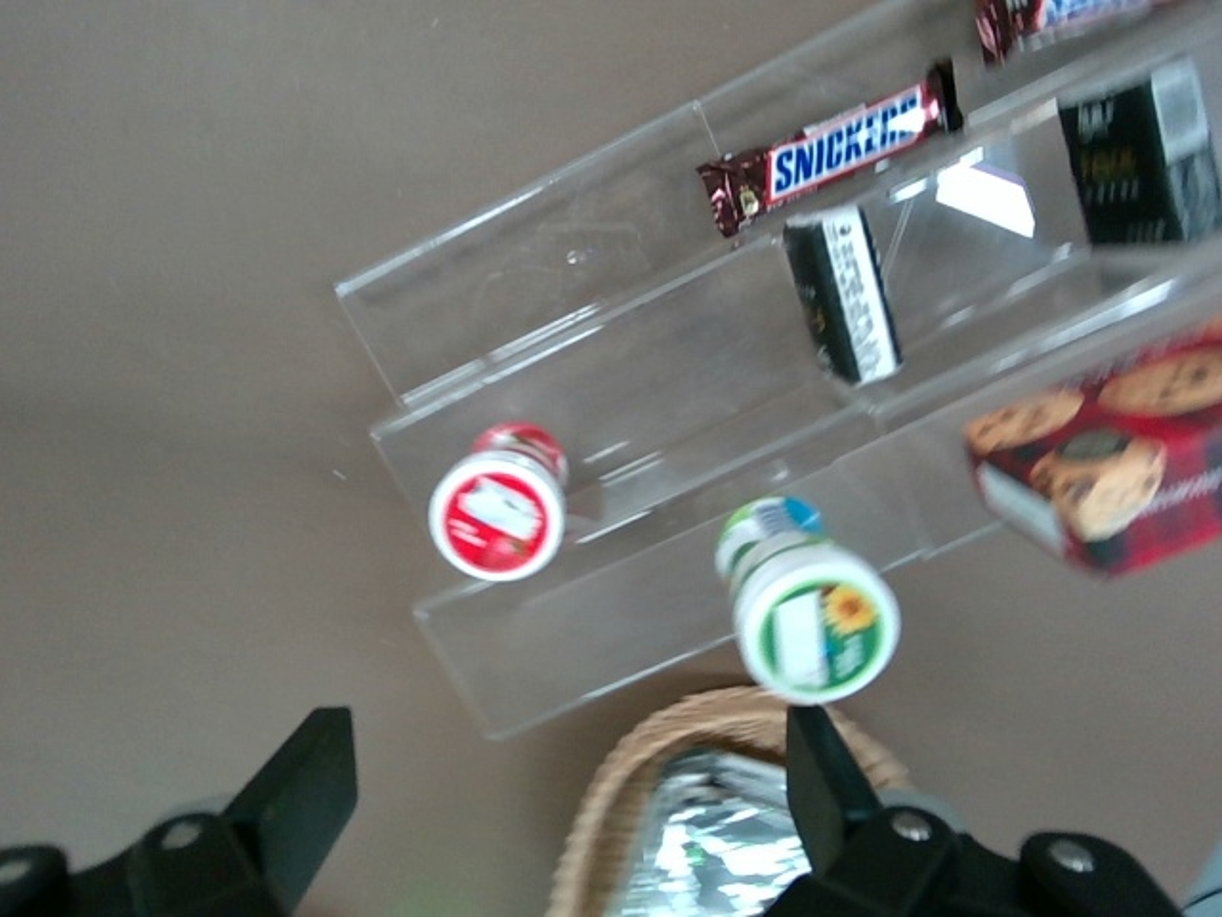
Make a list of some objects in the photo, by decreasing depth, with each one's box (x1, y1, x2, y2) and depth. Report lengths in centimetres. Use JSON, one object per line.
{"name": "woven basket", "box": [546, 688, 911, 917], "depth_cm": 49.4}
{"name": "silver foil package", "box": [605, 751, 811, 917], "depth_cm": 47.4}
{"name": "clear acrylic display rack", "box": [336, 0, 1222, 736], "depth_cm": 45.3}
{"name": "Snickers candy bar", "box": [697, 61, 962, 237], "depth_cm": 40.2}
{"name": "Snickers candy bar", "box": [783, 206, 901, 384], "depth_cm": 31.6}
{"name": "small black box", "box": [1060, 59, 1222, 245], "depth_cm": 30.8}
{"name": "red cookie box", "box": [964, 315, 1222, 573], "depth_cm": 24.6}

